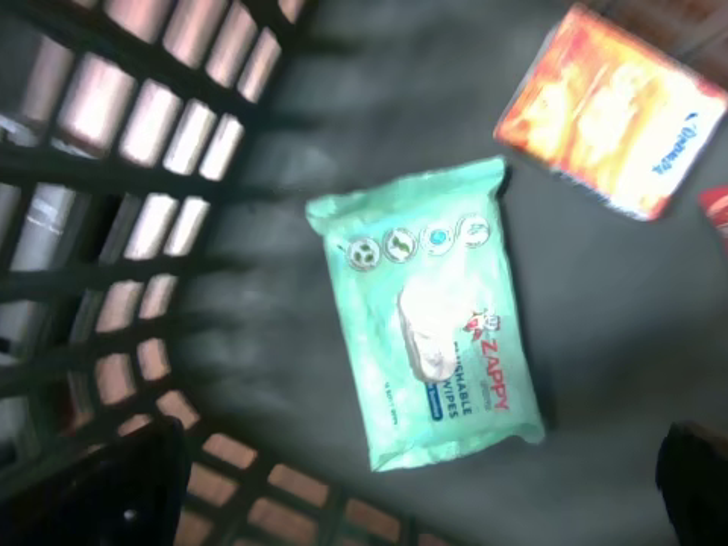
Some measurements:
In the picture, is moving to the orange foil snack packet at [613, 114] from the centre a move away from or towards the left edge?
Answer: Away from
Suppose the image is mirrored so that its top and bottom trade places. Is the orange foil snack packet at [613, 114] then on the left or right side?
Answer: Right
